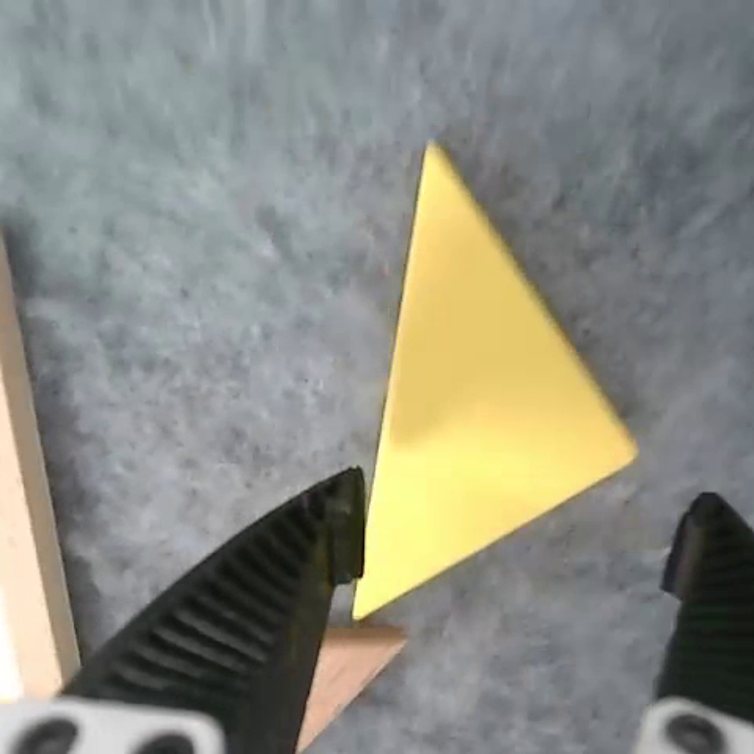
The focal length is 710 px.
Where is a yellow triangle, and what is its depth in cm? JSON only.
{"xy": [531, 412], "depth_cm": 13.3}
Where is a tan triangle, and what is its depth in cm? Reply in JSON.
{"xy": [357, 652], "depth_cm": 15.4}
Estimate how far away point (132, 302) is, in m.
0.134
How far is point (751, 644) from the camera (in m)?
0.086
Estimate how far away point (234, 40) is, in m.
0.117
